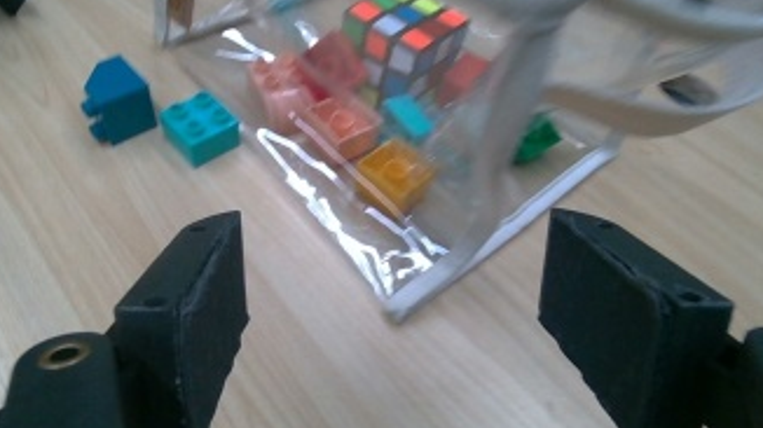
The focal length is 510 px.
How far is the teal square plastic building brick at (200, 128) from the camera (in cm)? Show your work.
Actual size ≈ 3.4 cm
Opposite edges: (173, 143), (229, 113)
Size in the image = √((229 - 173)² + (143 - 113)²) = 64 px
Depth = focal length · actual size / size in the image = 510 · 3.4 / 64 = 27.1 cm
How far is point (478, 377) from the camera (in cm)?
23.1
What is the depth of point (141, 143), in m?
0.29
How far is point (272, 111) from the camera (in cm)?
29.5
